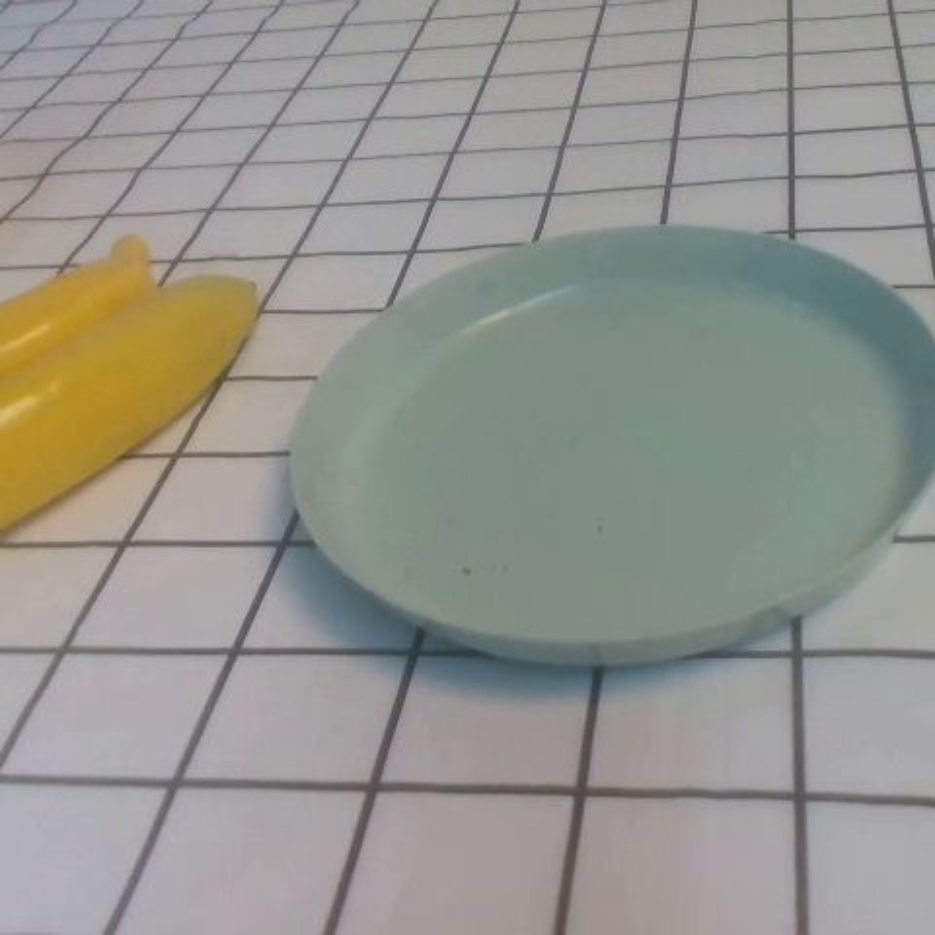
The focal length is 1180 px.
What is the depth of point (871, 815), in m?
0.256
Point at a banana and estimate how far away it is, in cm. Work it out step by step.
Pixel: (113, 384)
Endpoints: (81, 334), (147, 438)
Size in pixels = √((147 - 81)² + (438 - 334)²) = 123 px
Real size ≈ 3.7 cm
Distance from the camera = focal length · real size / size in pixels = 1180 · 3.7 / 123 = 35.5 cm
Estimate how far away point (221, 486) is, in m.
0.367
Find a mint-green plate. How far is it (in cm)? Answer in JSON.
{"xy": [612, 447], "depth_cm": 35.3}
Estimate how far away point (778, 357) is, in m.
0.377
